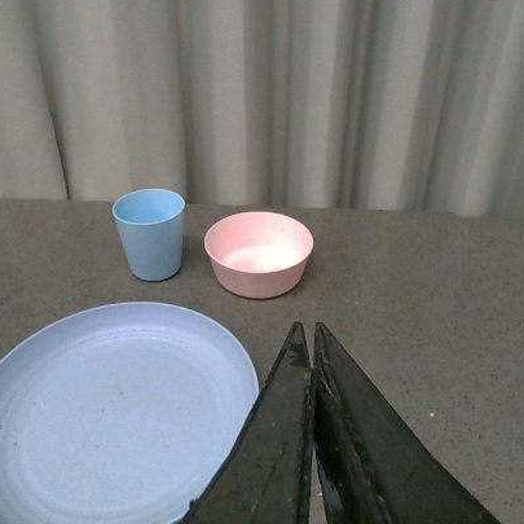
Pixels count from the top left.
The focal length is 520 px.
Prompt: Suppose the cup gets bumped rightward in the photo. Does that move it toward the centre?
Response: yes

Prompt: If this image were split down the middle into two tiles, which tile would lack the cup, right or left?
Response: right

